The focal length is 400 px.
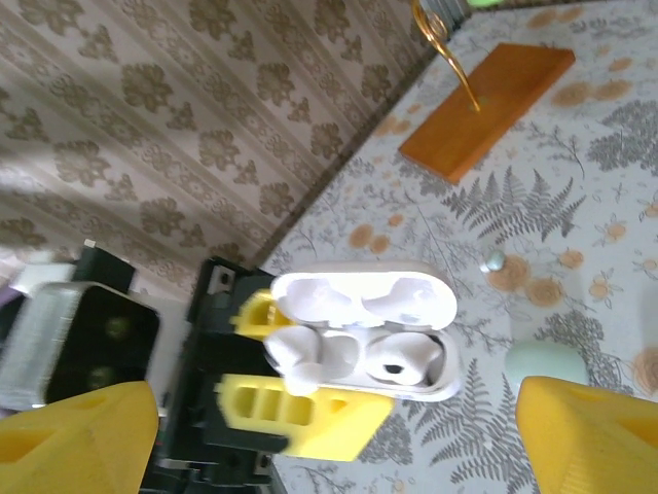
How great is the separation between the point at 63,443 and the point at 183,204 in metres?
0.630

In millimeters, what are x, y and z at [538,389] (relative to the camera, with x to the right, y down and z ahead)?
(44, 30, 85)

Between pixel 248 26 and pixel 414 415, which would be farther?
pixel 248 26

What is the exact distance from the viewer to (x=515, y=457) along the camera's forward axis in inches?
12.32

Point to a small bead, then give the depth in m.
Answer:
(494,261), 0.402 m

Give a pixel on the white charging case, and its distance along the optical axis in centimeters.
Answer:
[362,327], 13.2 centimeters

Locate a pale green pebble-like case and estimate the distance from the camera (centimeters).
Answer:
[545,365], 30.9 centimeters

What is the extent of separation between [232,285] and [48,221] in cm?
51.4

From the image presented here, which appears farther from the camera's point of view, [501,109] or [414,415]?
[501,109]

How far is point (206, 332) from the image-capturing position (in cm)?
17.6

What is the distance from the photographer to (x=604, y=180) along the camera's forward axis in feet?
1.271

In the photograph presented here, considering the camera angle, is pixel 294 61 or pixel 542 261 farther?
pixel 294 61

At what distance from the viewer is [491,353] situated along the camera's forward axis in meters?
0.367

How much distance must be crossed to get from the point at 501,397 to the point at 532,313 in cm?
8.1

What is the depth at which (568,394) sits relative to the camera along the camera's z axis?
7.9cm

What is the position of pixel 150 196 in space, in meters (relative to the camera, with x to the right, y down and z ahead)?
(-0.283, -0.079, 0.625)

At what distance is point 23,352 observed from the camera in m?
0.124

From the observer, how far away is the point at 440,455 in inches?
13.68

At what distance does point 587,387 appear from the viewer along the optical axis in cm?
8.3

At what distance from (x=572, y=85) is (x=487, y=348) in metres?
0.335
